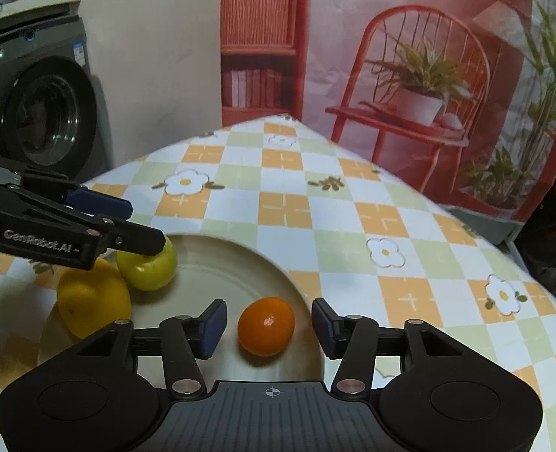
Q1. The red chair at (394, 119) to the point at (100, 286), how far? Answer in a sentence.
A1. Going straight from the red chair at (394, 119) to the point at (100, 286) covers 30.0 inches.

Q2. Quick one: the point at (151, 120) nearer the lens than the point at (234, 58)? (Y/N)
A2. N

Q3. Locate an orange with one point.
A3. (266, 331)

Q4. Find the distance between the cream plate at (222, 262) and the camera. Answer in a sentence.
A4. The distance from the camera to the cream plate at (222, 262) is 8.5 inches.

Q5. How far away does the point at (153, 157) sit from the point where this was shot? Answer in a sentence.
A5. From where the picture was taken, the point at (153, 157) is about 14.4 inches away.

